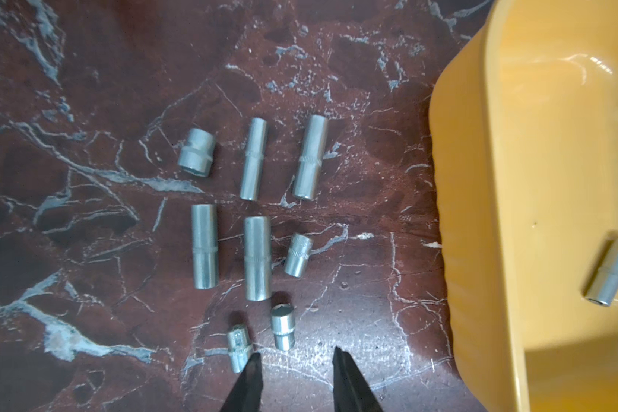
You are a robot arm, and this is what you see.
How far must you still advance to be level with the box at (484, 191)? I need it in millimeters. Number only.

46

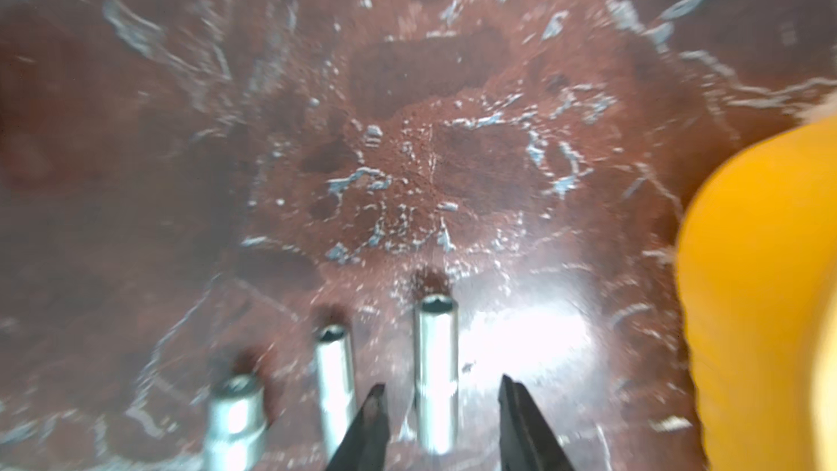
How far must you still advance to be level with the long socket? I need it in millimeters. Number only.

26

